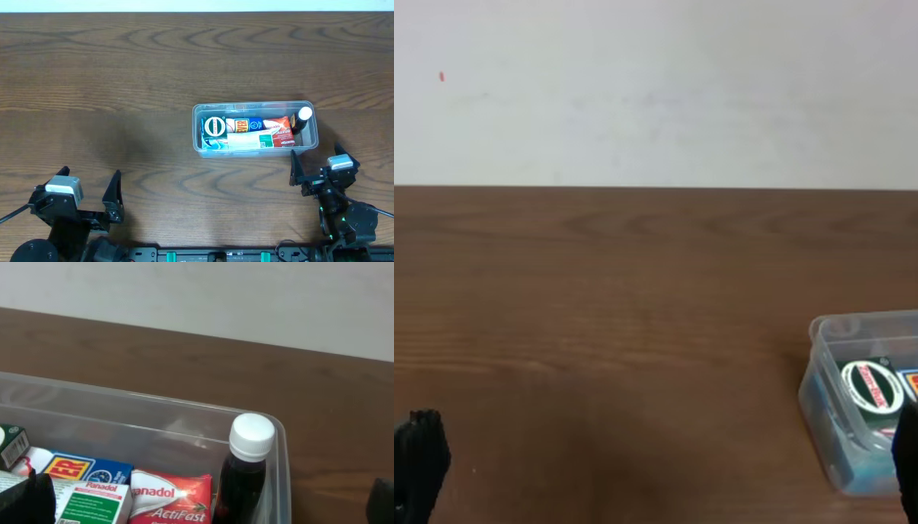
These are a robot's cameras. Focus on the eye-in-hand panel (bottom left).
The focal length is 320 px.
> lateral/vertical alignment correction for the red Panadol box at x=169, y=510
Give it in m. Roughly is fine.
left by 0.03 m / down by 0.11 m
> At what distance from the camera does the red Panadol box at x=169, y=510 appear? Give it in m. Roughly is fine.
approx. 0.24 m
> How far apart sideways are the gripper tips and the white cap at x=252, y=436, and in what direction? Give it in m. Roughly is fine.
right by 0.03 m
